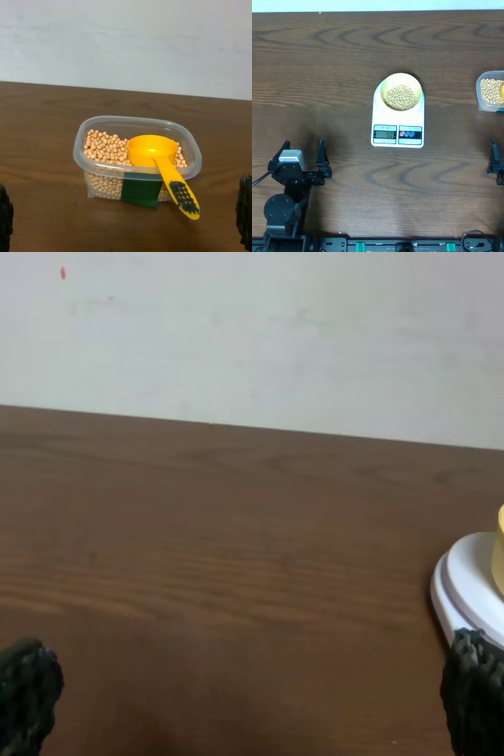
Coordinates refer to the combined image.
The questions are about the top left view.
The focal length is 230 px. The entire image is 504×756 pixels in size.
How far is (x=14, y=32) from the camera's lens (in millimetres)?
531

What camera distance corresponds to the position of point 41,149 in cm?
37.5

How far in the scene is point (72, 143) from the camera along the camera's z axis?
0.397 meters

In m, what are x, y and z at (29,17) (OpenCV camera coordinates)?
(-0.226, -0.254, 0.517)

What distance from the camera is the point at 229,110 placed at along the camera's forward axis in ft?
1.914

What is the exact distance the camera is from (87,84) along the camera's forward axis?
0.610 meters

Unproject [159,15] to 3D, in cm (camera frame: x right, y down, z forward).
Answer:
(7.8, -26.0, 53.6)

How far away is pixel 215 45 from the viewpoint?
22.84 inches

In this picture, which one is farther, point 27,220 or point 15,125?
point 15,125

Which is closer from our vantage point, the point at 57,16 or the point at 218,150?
the point at 218,150

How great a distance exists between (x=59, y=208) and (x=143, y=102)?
358 millimetres

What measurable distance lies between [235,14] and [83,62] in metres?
0.388

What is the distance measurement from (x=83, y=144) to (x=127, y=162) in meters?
0.062

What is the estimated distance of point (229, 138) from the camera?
470mm

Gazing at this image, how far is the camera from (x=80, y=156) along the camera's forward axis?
25.8 centimetres

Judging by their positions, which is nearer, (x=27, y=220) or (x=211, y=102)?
(x=27, y=220)

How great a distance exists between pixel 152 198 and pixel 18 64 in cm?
48.8

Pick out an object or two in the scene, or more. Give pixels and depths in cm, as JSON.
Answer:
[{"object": "tub", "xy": [141, 189], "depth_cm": 27.5}, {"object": "scoop", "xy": [157, 157], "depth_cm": 26.8}]
